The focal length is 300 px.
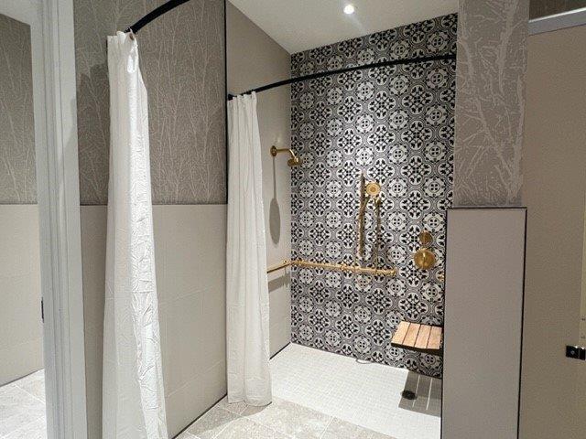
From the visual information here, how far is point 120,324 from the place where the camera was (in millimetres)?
1173

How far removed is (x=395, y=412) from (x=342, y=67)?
2.62 m

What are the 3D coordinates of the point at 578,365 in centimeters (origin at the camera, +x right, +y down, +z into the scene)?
(73, 37, 76)

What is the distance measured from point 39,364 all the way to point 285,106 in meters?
2.57

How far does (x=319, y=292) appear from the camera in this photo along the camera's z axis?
273cm

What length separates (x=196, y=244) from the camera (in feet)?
5.70

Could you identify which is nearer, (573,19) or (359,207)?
(573,19)

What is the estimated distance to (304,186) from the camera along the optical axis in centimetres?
274

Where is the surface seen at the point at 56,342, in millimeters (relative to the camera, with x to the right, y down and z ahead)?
(-903, 470, 1132)

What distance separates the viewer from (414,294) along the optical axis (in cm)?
234

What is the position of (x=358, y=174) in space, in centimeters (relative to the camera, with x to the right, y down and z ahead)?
(55, -38, 250)

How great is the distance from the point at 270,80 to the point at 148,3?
45.2 inches

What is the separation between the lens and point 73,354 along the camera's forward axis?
3.78 feet

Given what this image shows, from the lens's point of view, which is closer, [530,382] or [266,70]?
[530,382]

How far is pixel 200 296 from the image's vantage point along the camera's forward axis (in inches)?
69.9

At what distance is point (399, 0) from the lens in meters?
1.95

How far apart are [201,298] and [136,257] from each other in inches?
27.3

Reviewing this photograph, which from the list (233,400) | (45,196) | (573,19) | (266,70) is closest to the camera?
(573,19)

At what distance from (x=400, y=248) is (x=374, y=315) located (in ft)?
2.02

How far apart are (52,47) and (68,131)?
0.98ft

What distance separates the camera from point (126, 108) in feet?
3.83

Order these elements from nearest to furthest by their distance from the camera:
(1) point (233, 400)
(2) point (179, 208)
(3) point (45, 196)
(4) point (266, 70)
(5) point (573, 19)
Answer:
1. (5) point (573, 19)
2. (3) point (45, 196)
3. (2) point (179, 208)
4. (1) point (233, 400)
5. (4) point (266, 70)

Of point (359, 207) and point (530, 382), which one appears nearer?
point (530, 382)
